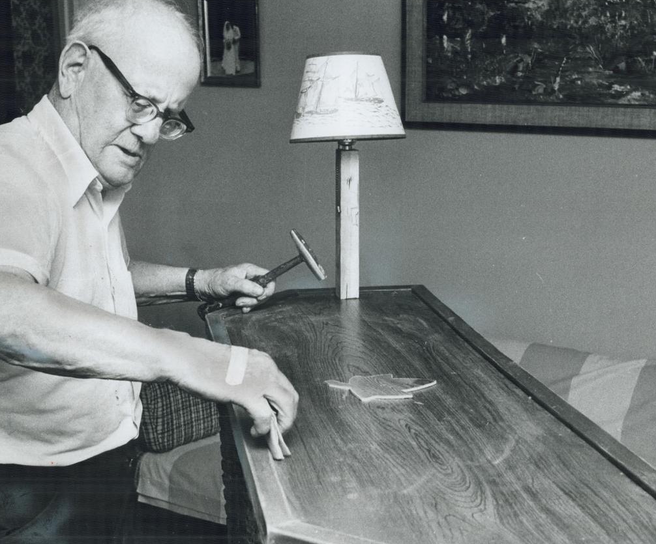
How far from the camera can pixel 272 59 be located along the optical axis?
3729 mm

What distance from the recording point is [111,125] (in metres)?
1.77

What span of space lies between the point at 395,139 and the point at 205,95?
3.35 ft

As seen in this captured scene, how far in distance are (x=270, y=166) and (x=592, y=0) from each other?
4.91 ft

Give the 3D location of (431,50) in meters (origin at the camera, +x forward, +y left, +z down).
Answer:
(3.29, -0.39, -0.83)

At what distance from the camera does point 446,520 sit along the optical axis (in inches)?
49.0

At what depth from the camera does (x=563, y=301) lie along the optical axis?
3.18 m

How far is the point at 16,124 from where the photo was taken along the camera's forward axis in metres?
1.72

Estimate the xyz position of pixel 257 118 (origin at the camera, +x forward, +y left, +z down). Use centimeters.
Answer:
(381, 31, -67)

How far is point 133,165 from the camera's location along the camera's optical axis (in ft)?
6.15

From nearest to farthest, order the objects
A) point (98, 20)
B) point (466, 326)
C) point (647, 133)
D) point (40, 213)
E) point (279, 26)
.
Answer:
point (40, 213) < point (98, 20) < point (466, 326) < point (647, 133) < point (279, 26)

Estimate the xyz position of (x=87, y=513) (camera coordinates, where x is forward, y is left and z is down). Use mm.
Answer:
(1881, 525, 525)

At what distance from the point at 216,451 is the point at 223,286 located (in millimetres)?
979

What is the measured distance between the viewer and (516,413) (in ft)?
5.57

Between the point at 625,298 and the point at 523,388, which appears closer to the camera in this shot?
the point at 523,388

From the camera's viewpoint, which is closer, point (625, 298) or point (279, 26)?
point (625, 298)

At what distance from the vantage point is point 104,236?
74.9 inches

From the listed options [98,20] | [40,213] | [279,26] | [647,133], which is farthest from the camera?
[279,26]

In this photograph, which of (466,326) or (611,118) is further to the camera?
(611,118)

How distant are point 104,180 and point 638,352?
2022mm

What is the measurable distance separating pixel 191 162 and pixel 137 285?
1.74 metres

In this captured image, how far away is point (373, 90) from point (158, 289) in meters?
0.84

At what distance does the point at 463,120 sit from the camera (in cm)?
326
